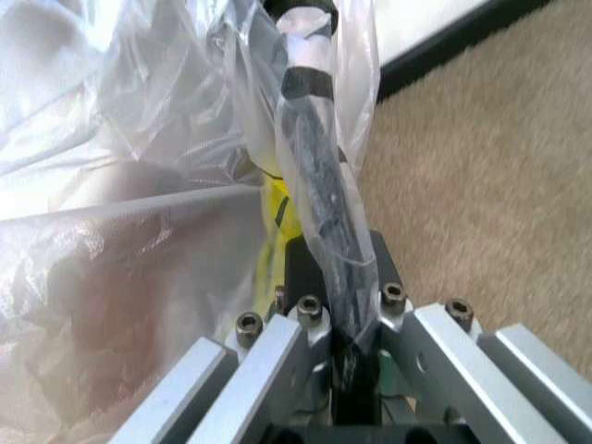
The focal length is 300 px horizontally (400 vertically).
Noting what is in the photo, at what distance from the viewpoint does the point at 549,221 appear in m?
0.340

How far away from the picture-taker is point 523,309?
0.327 metres

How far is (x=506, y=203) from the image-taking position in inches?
14.28

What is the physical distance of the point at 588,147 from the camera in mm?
344

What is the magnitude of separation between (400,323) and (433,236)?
331 millimetres

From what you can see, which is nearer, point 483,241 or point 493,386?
point 493,386

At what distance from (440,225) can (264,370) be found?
0.375 meters

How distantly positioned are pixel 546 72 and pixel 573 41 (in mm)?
42

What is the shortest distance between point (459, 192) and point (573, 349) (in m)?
0.167

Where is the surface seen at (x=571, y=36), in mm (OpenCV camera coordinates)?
(355, -181, 379)

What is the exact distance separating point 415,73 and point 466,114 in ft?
0.270

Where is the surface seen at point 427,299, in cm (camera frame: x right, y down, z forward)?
(16.6, 6.8, 36.8)

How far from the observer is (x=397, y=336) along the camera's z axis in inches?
3.50

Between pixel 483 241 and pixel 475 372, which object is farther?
pixel 483 241

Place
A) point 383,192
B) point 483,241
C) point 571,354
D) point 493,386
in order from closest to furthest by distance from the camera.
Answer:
point 493,386
point 571,354
point 483,241
point 383,192

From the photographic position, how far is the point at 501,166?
0.376 meters

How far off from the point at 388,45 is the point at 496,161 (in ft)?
0.583

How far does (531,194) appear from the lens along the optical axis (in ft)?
1.162

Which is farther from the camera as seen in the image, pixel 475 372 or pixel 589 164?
pixel 589 164

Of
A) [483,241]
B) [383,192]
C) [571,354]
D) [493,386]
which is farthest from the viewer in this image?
[383,192]

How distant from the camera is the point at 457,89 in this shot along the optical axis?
0.420 m

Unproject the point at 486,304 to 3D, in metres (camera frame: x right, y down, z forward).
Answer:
(0.222, 0.068, 0.342)

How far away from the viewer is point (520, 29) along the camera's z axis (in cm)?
40.3
